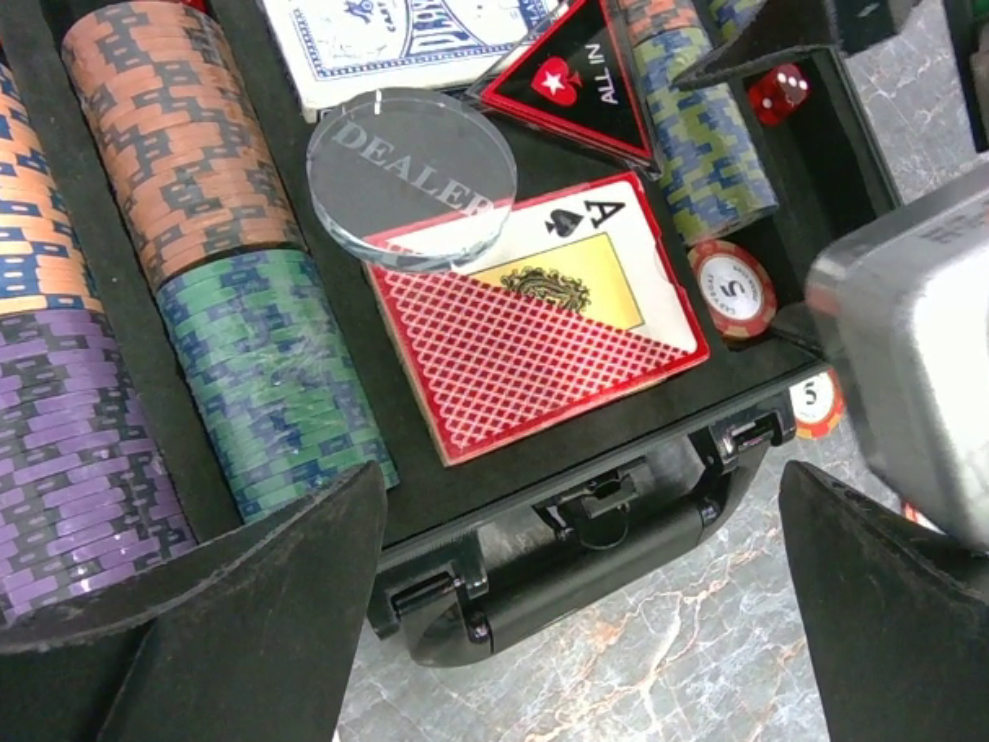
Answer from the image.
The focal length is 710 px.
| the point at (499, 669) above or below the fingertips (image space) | Below. |
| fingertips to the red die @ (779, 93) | 0.205 m. |
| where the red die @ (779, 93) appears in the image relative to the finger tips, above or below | Above. |
